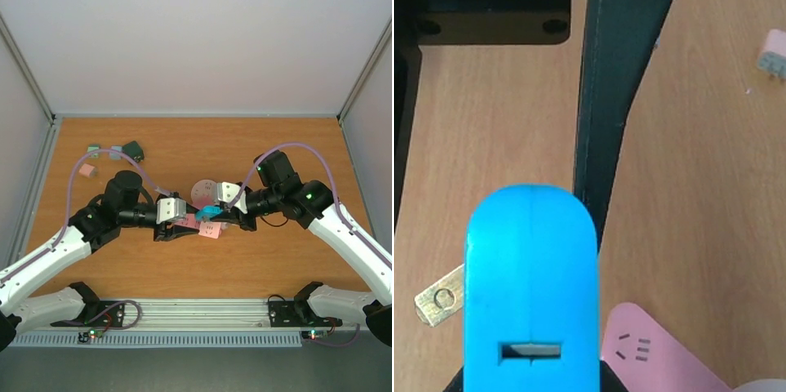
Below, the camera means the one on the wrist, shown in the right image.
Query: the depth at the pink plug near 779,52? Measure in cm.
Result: 55.5 centimetres
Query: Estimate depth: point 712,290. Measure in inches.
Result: 16.1 inches
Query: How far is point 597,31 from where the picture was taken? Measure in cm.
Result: 9.6 centimetres
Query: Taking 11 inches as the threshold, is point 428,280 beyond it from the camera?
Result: yes
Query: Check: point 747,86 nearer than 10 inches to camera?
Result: no
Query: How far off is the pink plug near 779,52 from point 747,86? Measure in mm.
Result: 49 millimetres
